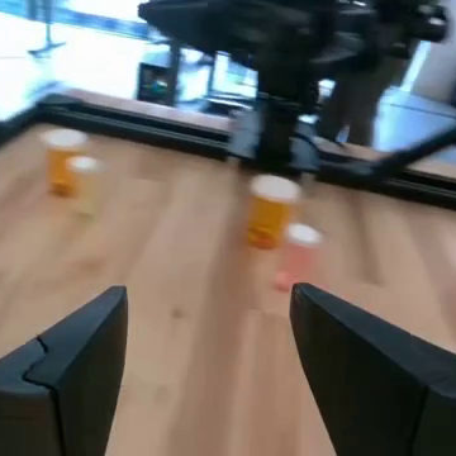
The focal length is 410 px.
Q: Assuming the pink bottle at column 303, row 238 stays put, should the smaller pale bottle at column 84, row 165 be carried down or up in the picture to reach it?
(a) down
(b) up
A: a
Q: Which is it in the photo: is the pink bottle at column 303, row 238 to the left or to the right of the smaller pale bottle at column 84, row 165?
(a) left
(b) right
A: b
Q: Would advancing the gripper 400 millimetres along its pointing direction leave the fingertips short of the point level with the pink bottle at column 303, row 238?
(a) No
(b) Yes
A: a
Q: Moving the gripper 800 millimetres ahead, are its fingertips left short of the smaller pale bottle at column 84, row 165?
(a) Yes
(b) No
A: b
